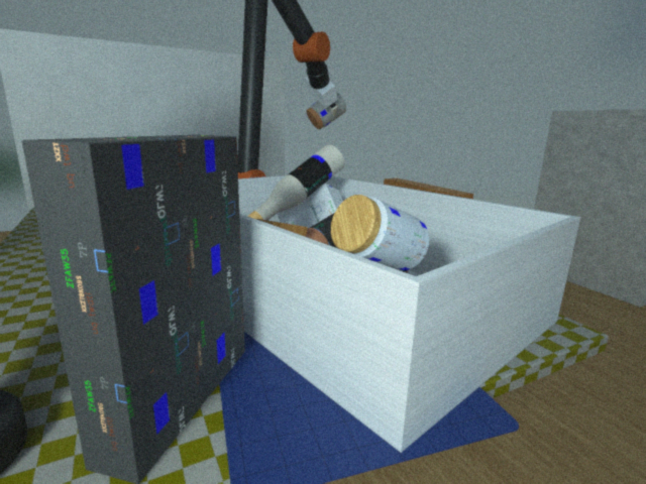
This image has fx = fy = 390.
The distance of the spot at pixel (x=63, y=404) from the bottle at (x=302, y=183) is about 497 millimeters.
From where the picture was taken, the box at (x=140, y=283) is about 297 millimeters away.
Going straight from the box at (x=140, y=283) to the spot at pixel (x=300, y=9) covers 905 millimeters.
The jar at (x=380, y=232) sits 419 millimeters from the camera.
Of the bottle at (x=302, y=183) and the spot at pixel (x=300, y=9), the one with the larger depth is the spot at pixel (x=300, y=9).
The camera sees the spot at pixel (x=333, y=374) at a depth of 414 millimeters.
Seen from the camera, of the spot at pixel (x=78, y=40) and the spot at pixel (x=162, y=147) the further one is the spot at pixel (x=78, y=40).
In the real scene, the jar at (x=380, y=232) and the spot at pixel (x=333, y=374) are separated by 162 millimeters, point to point.
